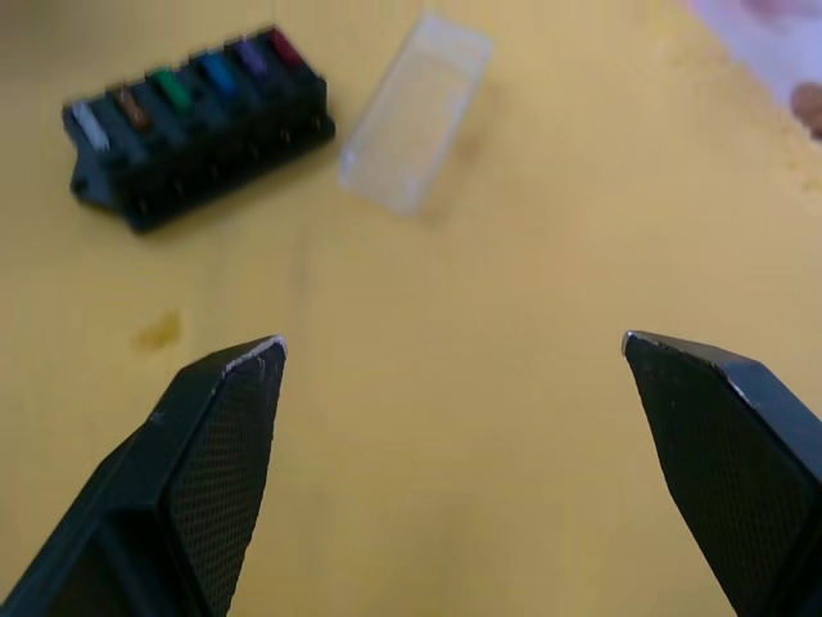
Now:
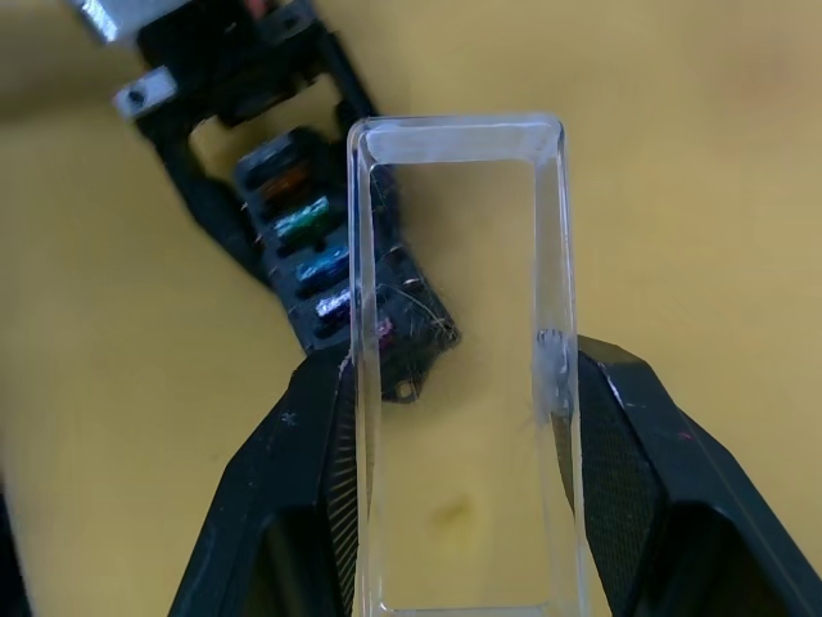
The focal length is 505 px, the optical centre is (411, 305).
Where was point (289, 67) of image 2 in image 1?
out of view
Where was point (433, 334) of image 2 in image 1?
moved
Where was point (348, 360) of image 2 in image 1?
on the gripper
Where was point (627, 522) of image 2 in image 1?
on the gripper
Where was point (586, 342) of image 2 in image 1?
on the gripper
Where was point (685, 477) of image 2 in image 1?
on the gripper
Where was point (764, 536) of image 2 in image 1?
on the gripper
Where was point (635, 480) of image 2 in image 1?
on the gripper
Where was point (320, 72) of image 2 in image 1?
out of view
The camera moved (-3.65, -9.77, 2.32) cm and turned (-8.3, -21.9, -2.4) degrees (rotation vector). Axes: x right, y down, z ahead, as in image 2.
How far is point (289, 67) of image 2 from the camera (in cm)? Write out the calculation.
Match in image 1: out of view, so can't triangulate
Depth: about 18.7 cm
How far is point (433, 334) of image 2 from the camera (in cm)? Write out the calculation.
Match in image 1: it moved, so can't triangulate
Depth: about 16.3 cm
